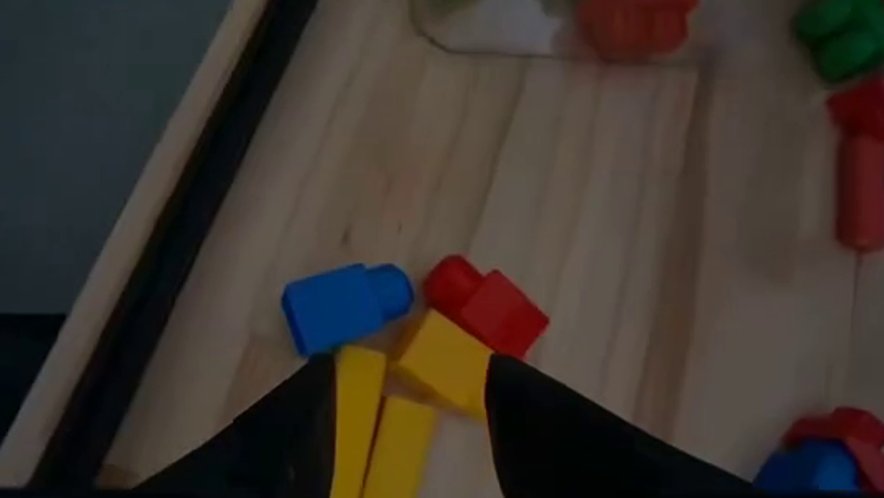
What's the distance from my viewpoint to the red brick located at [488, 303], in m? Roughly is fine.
Roughly 0.26 metres.

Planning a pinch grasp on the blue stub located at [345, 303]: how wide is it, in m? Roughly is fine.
Around 0.03 metres, I'd say.

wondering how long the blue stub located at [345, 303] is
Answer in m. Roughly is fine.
That's around 0.06 metres.

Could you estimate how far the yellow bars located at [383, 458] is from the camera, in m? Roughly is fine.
Around 0.25 metres.

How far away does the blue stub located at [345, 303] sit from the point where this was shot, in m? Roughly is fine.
About 0.24 metres.

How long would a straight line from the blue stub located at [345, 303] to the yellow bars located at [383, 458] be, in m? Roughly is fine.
Approximately 0.07 metres.

